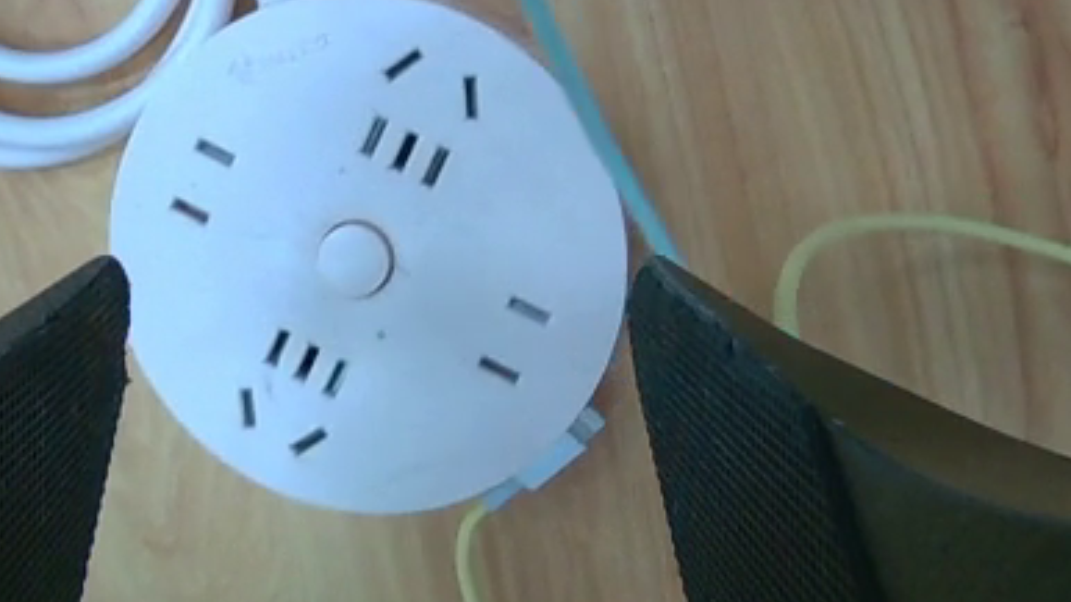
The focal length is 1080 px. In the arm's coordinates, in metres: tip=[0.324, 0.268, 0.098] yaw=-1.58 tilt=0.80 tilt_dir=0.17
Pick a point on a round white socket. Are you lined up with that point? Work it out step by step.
Round white socket: pixel (373, 237)
Where the gripper would land, going straight down: (431, 240)
Offset right in the image ~ -0.011 m
Offset up in the image ~ 0.001 m
Image right, in the arm's axes = (cos(yaw), sin(yaw)) = (cos(-1.58), sin(-1.58)) = (-0.009, -1.000)
Image up, in the arm's axes = (-sin(yaw), cos(yaw)) = (1.000, -0.009)
Move = offset right * image right + offset up * image up = -0.011 * (-0.009, -1.000) + 0.001 * (1.000, -0.009) = (0.001, 0.011) m
New position = tip + move = (0.324, 0.268) + (0.001, 0.011) = (0.325, 0.279) m
Length of the move = sqrt(0.001**2 + 0.011**2) = 0.011 m
Lined up (within 0.02 m)? 0.011 < 0.02, so yes
